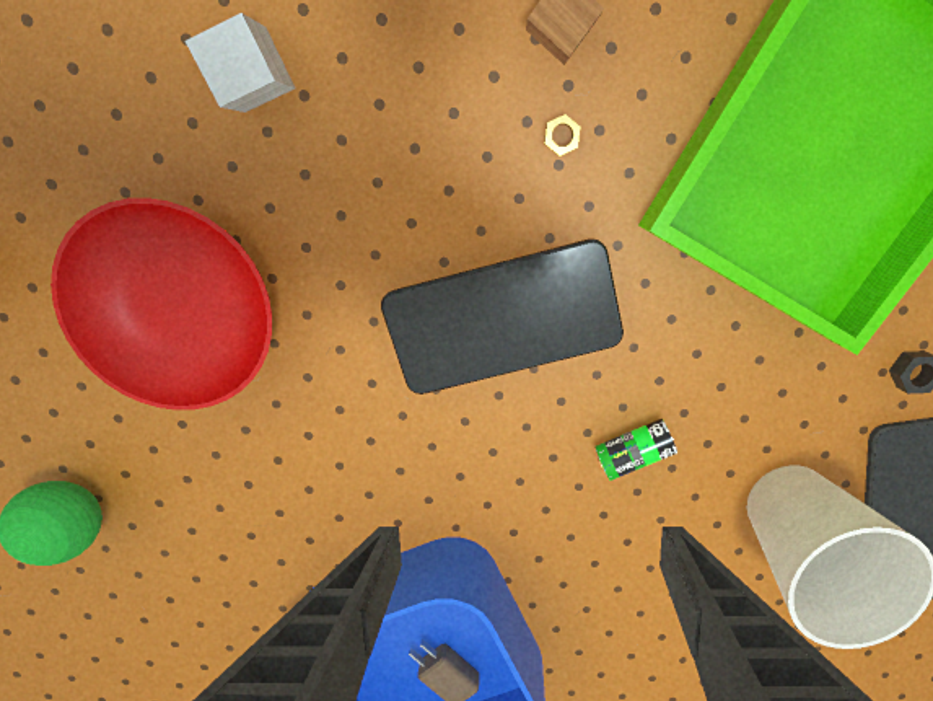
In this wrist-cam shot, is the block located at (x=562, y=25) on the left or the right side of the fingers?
right
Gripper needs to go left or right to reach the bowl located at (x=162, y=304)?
Left.
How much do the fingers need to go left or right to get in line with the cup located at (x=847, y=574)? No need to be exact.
Should be 22 cm to the right.
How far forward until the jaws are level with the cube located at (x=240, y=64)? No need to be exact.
Still 22 cm.
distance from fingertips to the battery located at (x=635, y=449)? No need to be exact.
About 27 cm.
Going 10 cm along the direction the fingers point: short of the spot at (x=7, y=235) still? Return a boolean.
True
